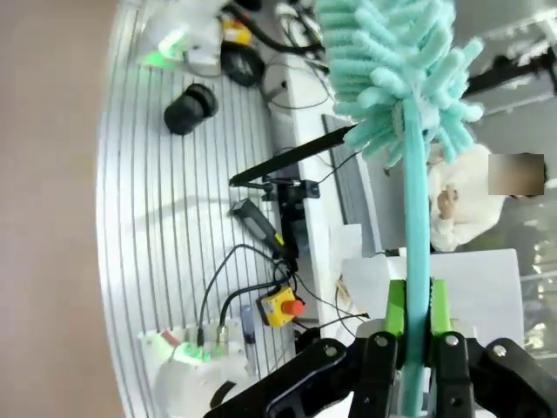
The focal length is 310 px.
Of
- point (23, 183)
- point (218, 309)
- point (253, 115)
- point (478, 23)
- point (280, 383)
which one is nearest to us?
point (280, 383)

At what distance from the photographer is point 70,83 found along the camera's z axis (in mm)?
384

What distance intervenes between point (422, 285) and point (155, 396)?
0.480 m

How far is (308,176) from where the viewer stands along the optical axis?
0.765 m

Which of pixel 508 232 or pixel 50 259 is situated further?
pixel 508 232

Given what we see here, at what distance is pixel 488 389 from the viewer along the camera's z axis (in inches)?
3.32

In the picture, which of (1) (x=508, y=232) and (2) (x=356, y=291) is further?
(1) (x=508, y=232)

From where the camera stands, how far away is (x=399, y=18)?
13.0 centimetres

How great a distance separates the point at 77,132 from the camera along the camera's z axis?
0.389m

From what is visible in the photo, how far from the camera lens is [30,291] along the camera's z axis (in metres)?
0.304

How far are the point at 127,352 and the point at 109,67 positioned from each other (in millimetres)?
497

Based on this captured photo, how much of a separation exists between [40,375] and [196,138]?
0.502 metres

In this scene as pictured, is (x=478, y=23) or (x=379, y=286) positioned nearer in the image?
(x=379, y=286)

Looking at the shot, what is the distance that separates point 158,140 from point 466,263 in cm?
55.8

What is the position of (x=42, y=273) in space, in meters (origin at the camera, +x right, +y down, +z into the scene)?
(-0.317, 0.063, 0.322)

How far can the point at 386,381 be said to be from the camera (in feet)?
0.274

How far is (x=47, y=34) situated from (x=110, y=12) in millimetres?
155

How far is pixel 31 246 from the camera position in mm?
316

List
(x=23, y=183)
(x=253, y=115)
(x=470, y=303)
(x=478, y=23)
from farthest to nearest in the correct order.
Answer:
(x=478, y=23)
(x=253, y=115)
(x=470, y=303)
(x=23, y=183)

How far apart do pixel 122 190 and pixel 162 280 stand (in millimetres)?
167

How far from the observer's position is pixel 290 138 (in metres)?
0.794

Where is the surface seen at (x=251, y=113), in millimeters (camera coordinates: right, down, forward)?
(-83, -270, 730)

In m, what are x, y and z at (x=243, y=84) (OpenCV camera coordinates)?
(-0.104, -0.348, 0.726)
